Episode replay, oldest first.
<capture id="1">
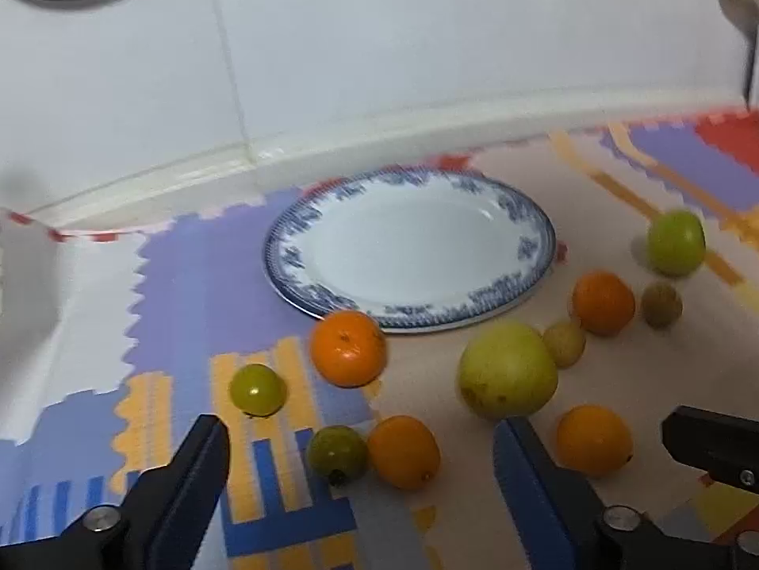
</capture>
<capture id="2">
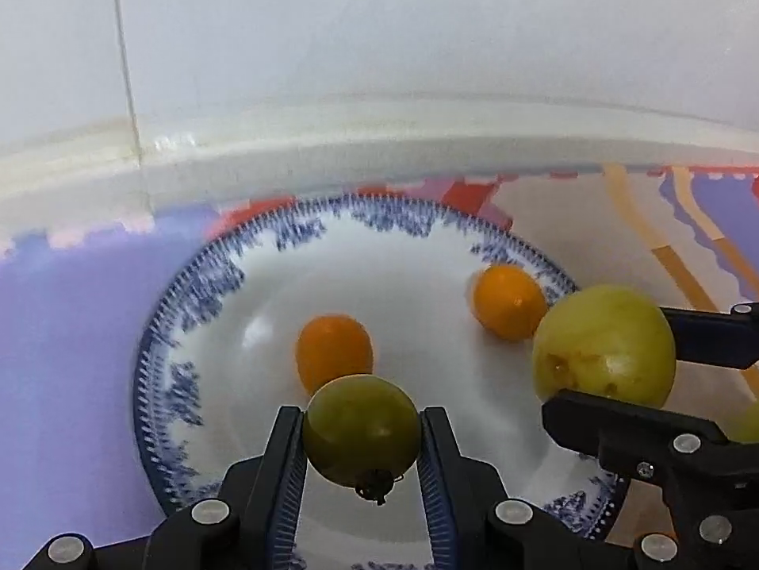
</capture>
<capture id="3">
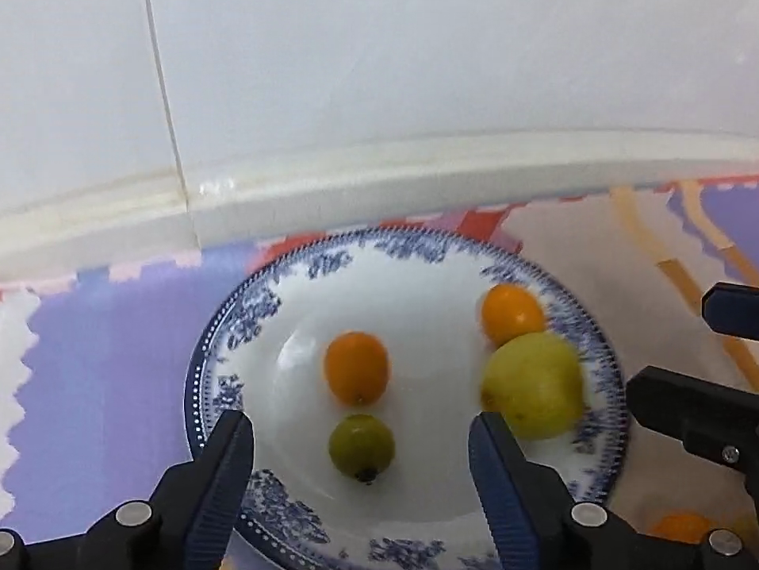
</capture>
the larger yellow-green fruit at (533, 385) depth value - 193 millimeters.
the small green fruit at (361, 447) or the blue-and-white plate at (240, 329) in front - The small green fruit.
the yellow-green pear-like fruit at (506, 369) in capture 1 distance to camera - 217 millimeters.
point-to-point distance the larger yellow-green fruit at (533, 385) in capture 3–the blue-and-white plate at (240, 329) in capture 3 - 151 millimeters.
